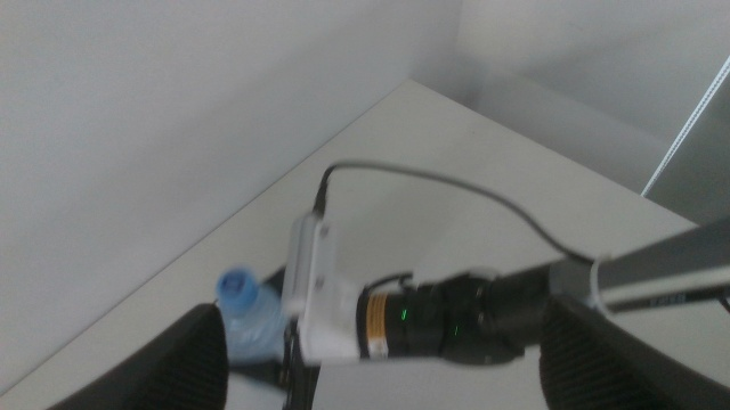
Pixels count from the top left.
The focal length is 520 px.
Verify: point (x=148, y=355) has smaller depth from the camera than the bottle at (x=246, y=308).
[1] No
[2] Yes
[2] Yes

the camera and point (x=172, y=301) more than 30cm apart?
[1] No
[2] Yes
[2] Yes

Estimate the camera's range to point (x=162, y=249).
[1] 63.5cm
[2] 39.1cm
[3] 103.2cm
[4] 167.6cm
[1] 63.5cm

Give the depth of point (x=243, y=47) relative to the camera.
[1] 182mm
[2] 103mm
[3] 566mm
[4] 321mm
[3] 566mm

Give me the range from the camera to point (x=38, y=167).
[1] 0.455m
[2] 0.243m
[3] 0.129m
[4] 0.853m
[1] 0.455m

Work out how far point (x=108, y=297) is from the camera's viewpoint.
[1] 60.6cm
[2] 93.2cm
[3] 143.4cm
[1] 60.6cm

